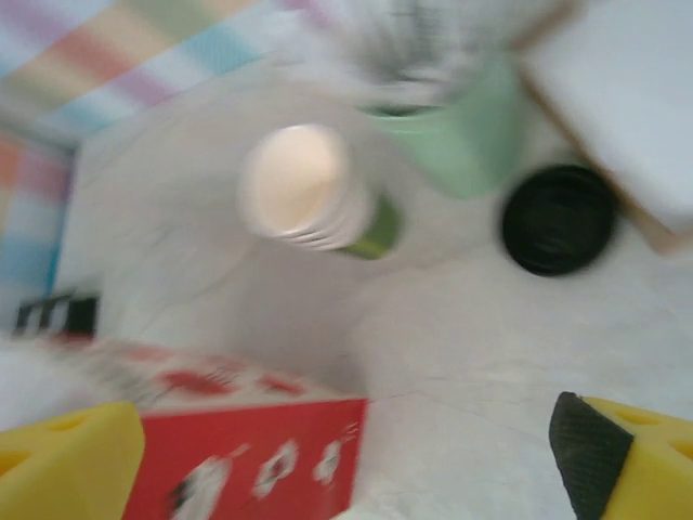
How far from the camera would you say pixel (459, 17) is?
Answer:
22.1cm
How far from the camera would you say pixel (643, 405) is?
Answer:
30.5cm
How far from the camera would you say pixel (527, 181) is?
Answer:
34.8cm
How far from the camera would you say pixel (249, 166) is?
Answer:
56.6cm
How far from the camera would you say pixel (670, 75) is?
Answer:
30.2cm
